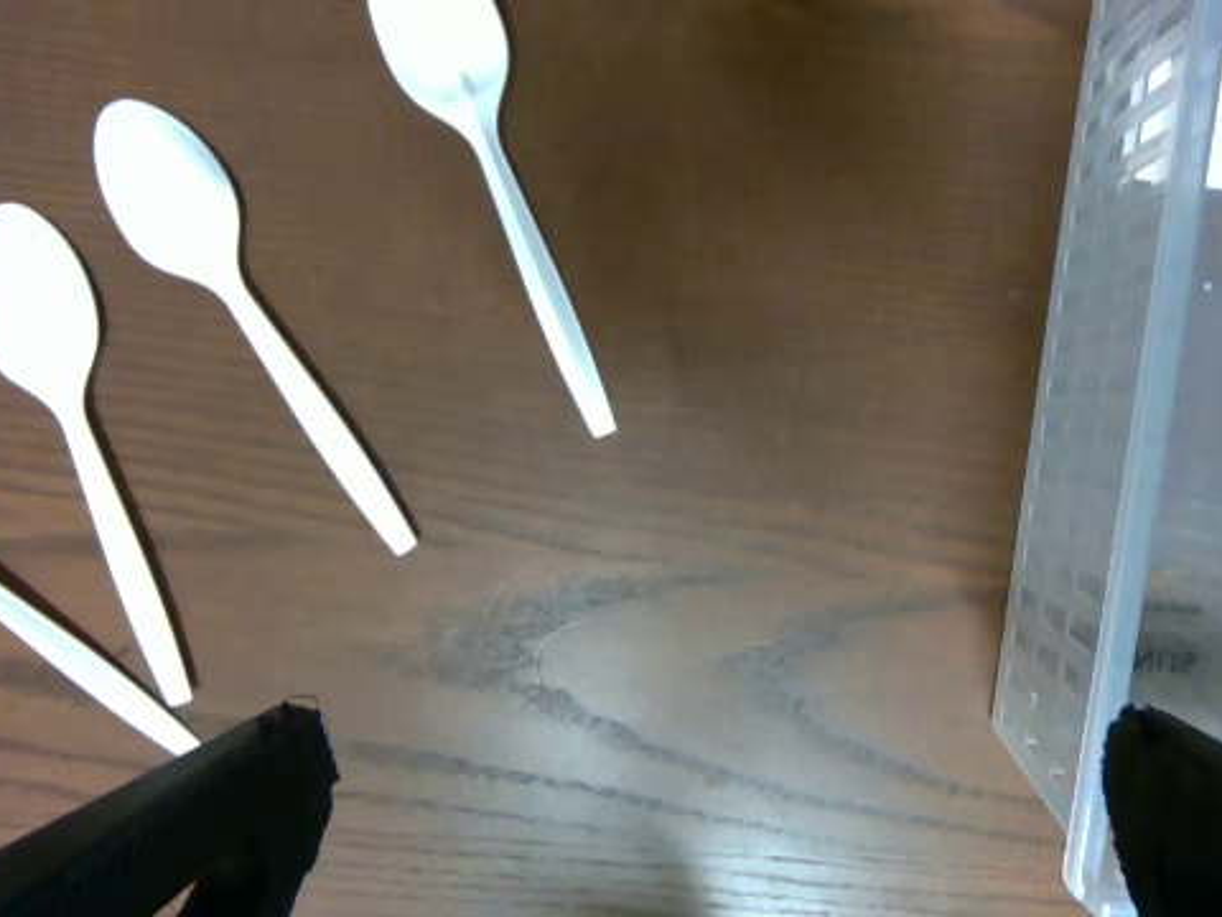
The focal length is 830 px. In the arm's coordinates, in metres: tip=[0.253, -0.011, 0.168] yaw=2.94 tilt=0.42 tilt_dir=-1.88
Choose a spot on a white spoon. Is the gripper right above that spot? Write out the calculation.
White spoon: at (26, 276)
Going straight down, the gripper lands at: (678, 539)
Offset right in the picture: about -0.209 m
Offset up in the picture: about 0.082 m
Picture right, in the arm's axes = (cos(yaw), sin(yaw)) = (cos(2.94), sin(2.94)) = (-0.980, 0.200)
Picture up, in the arm's axes = (-sin(yaw), cos(yaw)) = (-0.200, -0.980)
Move = offset right * picture right + offset up * picture up = -0.209 * (-0.980, 0.200) + 0.082 * (-0.200, -0.980) = (0.188, -0.122) m
Goal = tip + move = (0.253, -0.011) + (0.188, -0.122) = (0.441, -0.133) m
Length of the move = sqrt(0.188^2 + (-0.122)^2) = 0.224 m
Lined up (within 0.02 m)? 0.224 >= 0.02, so no
